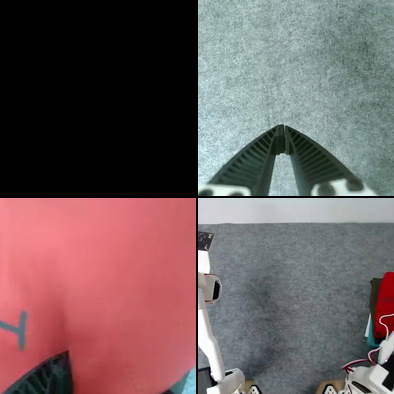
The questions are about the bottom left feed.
depth from camera for the spot at pixel column 83, row 369
Don't use digits.
Answer:
One hundred twenty-three millimetres
depth from camera for the spot at pixel column 48, row 387
Don't use digits.
Answer:
One hundred eleven millimetres
depth from camera for the spot at pixel column 194, row 383
Don't use digits.
Answer:
Two hundred seventy-eight millimetres
depth from camera for the spot at pixel column 94, row 377
Don't use digits.
Answer:
One hundred twenty millimetres
Length of the straight line joining the spot at pixel column 194, row 383 and the spot at pixel column 83, row 369? Don't use digits.
Answer:
One hundred eighty-one millimetres
